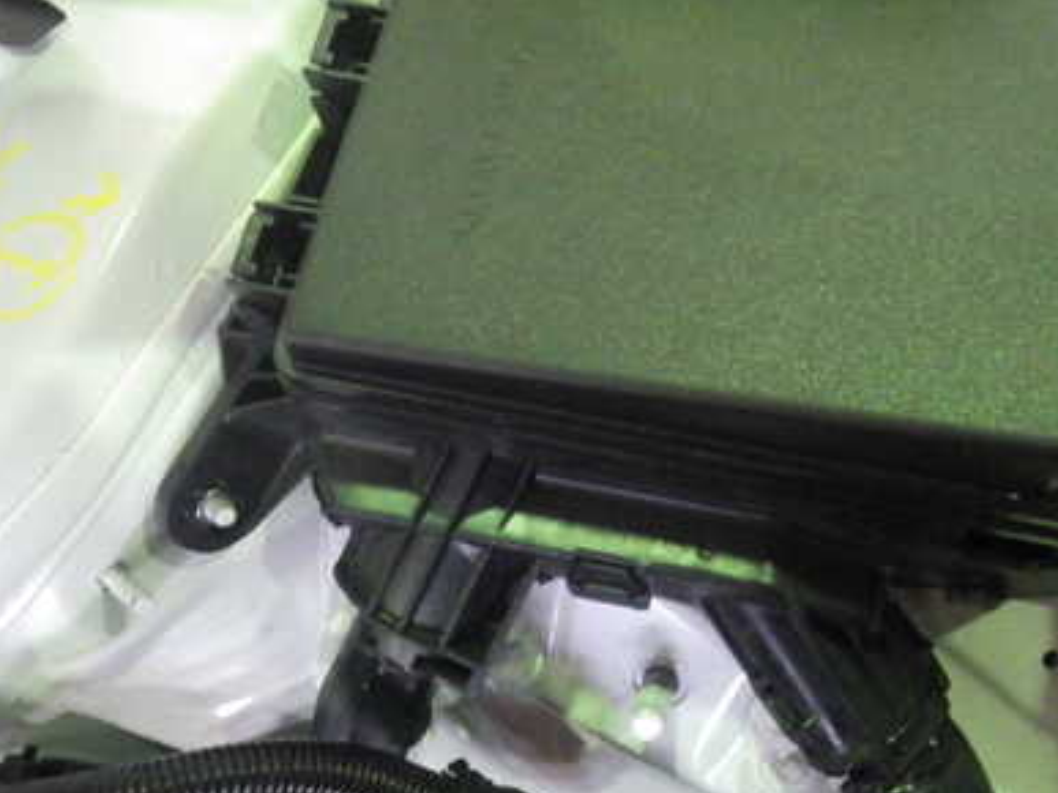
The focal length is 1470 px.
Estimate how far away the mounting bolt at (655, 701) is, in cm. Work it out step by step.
Edges: (666, 656), (644, 747)
True size: about 3.3 cm
Size in the image = sqrt((666 - 644)^2 + (747 - 656)^2) = 94 px
Distance from the camera = focal length * true size / size in the image = 1470 * 3.3 / 94 = 51.6 cm
